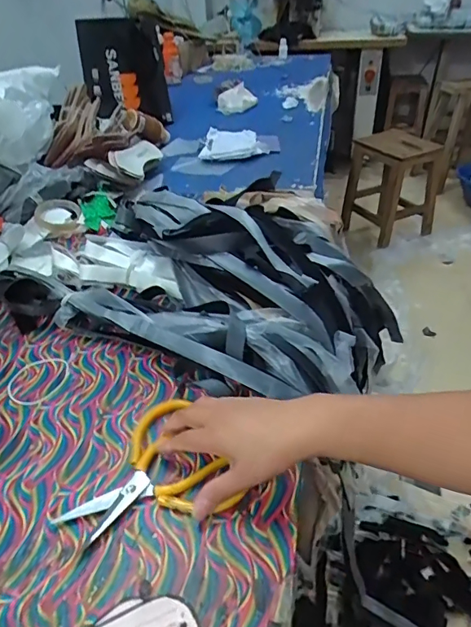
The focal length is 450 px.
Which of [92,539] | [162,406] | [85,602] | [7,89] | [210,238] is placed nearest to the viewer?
[85,602]

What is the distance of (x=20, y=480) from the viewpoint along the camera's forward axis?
0.478 meters

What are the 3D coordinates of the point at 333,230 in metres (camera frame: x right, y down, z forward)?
(0.193, -0.162, 0.891)

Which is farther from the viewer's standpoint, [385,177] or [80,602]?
[385,177]

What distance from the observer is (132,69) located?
1388mm

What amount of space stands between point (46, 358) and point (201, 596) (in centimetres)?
38.0

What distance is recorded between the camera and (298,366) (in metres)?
0.560

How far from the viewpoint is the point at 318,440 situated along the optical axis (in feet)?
1.295

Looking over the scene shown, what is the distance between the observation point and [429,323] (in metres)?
1.732

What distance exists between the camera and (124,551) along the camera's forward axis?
1.359ft

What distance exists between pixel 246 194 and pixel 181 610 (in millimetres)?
769

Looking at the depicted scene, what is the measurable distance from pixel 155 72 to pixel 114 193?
593mm

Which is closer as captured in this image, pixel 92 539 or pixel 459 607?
pixel 92 539

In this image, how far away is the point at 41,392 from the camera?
0.578 meters

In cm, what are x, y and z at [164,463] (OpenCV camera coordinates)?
(-7.7, 16.2, 49.1)

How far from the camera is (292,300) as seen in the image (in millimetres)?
629

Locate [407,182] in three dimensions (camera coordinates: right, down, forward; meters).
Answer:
(0.994, -0.758, 2.631)

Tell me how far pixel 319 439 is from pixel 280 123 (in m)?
1.265

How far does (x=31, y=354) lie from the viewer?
0.635 meters

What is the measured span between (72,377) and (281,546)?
34.0 centimetres

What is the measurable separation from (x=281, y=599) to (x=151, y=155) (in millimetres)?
1015

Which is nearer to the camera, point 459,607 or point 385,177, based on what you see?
point 459,607

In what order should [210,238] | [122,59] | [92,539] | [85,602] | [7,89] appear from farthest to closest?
[122,59]
[7,89]
[210,238]
[92,539]
[85,602]
